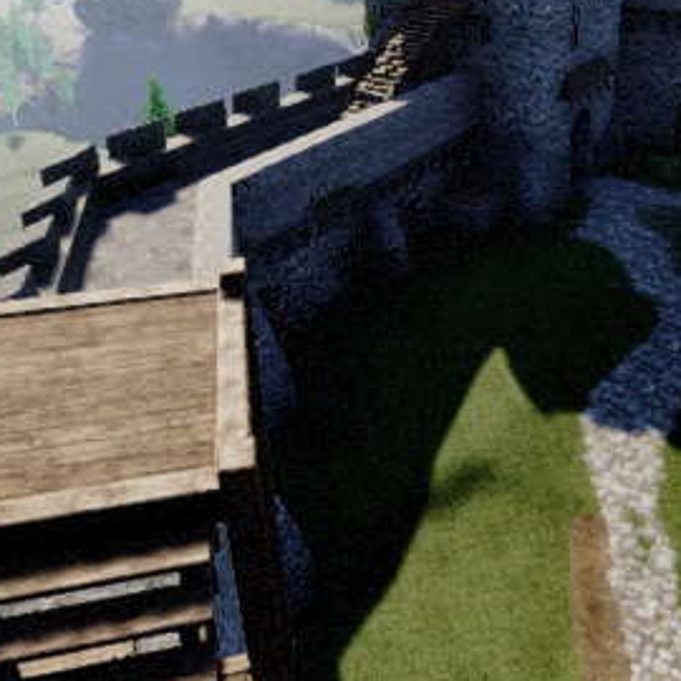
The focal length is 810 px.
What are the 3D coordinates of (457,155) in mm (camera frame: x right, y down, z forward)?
(5662, -8917, 37383)

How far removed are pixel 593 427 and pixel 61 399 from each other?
20383 millimetres

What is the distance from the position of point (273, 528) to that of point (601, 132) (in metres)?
38.5

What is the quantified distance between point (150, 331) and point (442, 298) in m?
25.0

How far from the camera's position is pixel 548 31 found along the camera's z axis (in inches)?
1330

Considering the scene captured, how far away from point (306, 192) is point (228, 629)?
54.8 ft

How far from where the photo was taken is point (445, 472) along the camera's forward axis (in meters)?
25.2

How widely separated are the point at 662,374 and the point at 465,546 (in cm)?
919

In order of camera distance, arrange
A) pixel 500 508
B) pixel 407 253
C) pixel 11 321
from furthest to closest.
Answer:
pixel 407 253 > pixel 500 508 > pixel 11 321

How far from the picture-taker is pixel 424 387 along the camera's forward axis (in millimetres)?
28320

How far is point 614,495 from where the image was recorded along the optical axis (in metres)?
22.4

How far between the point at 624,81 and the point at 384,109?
2223 centimetres

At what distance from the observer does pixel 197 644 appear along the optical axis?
227 inches

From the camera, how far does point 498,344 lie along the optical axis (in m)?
29.2

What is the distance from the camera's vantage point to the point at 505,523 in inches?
917

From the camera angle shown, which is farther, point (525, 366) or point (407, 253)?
point (407, 253)

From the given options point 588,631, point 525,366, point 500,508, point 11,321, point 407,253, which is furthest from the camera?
point 407,253

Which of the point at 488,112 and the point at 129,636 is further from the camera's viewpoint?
the point at 488,112

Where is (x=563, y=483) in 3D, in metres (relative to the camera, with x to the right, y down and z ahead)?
(6.57, 4.07, 23.42)

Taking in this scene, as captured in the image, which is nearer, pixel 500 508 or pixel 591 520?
pixel 591 520

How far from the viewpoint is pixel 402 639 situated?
2153 centimetres

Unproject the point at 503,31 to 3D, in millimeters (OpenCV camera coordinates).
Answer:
(7418, -14110, 34769)

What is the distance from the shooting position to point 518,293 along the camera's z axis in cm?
3184
